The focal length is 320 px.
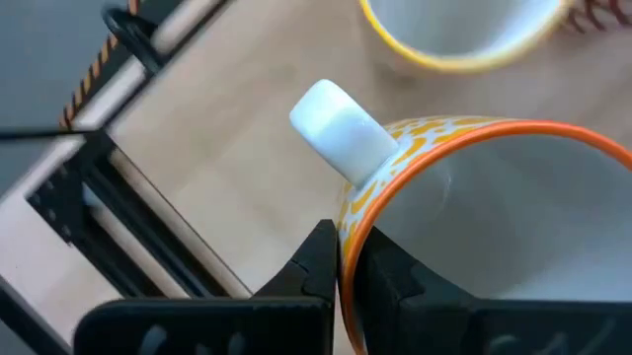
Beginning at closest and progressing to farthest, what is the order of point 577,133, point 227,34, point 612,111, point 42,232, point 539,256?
1. point 577,133
2. point 539,256
3. point 227,34
4. point 612,111
5. point 42,232

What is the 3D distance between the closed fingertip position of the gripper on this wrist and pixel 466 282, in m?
0.058

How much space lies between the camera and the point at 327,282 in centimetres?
6.4

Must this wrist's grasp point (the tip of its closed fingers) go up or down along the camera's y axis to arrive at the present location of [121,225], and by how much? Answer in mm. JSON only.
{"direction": "down", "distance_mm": 24}

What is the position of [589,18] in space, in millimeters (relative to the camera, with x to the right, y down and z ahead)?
(158, -94, 185)

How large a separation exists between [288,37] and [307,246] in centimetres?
18.5

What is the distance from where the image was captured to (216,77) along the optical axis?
0.235 meters

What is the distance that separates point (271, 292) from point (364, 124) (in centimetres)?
4.9

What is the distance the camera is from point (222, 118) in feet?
0.788

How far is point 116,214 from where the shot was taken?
293 millimetres

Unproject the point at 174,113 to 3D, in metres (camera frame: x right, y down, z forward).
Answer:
(-0.110, -0.050, 0.243)

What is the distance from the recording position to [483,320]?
36 mm

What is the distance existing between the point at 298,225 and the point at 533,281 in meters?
0.163

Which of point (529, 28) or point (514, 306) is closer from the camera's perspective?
point (514, 306)

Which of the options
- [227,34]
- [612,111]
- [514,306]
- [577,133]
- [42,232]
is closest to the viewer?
[514,306]

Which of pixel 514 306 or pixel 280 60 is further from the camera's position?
pixel 280 60

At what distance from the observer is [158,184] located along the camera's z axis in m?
0.254

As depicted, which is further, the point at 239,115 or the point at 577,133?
the point at 239,115

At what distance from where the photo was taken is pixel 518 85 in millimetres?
219

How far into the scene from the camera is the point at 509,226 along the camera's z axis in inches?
4.95

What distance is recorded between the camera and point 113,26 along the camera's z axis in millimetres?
243

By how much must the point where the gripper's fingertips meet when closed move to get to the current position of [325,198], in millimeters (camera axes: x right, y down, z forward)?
(-5, -5, 136)

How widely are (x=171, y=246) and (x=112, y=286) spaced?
7.0 centimetres

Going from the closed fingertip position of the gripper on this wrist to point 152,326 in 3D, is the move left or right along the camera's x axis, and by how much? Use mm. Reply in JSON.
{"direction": "left", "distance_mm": 28}

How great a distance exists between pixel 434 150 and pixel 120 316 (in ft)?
0.215

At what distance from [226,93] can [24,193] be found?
249 millimetres

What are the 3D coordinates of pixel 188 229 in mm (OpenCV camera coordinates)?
(-123, 47, 302)
